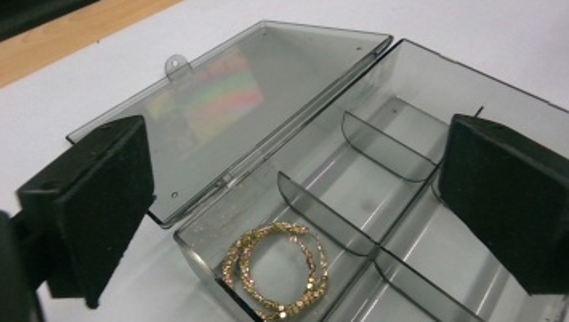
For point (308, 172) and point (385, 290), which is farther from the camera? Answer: Point (308, 172).
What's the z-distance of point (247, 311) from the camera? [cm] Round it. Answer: 12 centimetres.
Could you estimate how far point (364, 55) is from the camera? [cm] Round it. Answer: 22 centimetres.
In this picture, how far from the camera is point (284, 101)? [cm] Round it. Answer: 24 centimetres.
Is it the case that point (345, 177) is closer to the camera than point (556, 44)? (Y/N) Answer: Y.
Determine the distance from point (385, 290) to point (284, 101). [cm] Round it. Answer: 13 centimetres.
